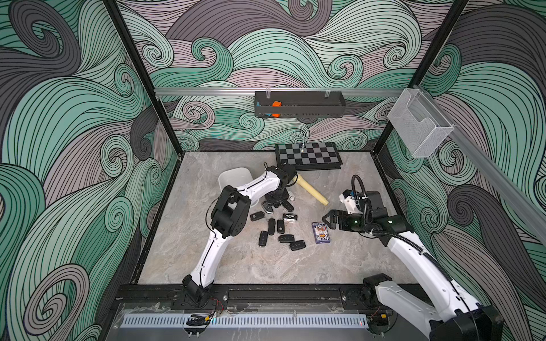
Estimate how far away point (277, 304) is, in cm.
73.5
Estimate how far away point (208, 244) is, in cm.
62.5
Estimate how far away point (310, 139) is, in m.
1.21
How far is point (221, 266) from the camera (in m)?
0.83
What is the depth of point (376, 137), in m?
1.20
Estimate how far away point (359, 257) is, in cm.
84.9
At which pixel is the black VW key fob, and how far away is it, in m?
(260, 215), 0.959 m
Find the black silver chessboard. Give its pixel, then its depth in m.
(296, 156), 1.164 m
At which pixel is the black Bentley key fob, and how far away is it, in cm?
(287, 216), 95.2 cm
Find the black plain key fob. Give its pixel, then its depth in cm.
(272, 221), 93.6 cm
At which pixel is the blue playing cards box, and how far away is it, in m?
(320, 228), 0.903 m
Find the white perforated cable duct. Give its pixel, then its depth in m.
(289, 321), 0.707 m
